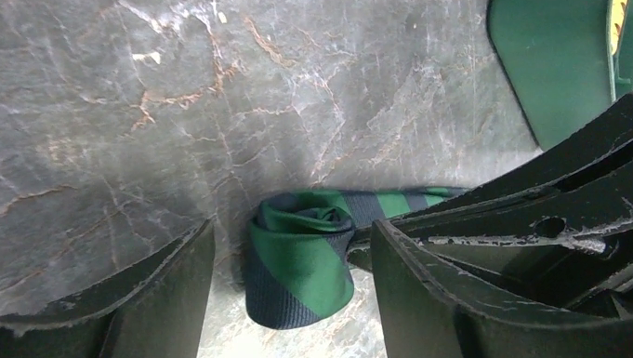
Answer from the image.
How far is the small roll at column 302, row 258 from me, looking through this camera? Roughly 15.3 centimeters from the viewpoint.
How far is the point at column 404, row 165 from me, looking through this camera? Roughly 26.3 centimeters from the viewpoint.
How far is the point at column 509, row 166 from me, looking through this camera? Roughly 44.1 centimeters from the viewpoint.
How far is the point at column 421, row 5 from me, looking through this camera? Roughly 25.5 centimeters from the viewpoint.
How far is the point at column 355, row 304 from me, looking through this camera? Roughly 23.9 centimeters from the viewpoint.
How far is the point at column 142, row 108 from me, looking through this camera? Roughly 12.6 centimeters from the viewpoint.
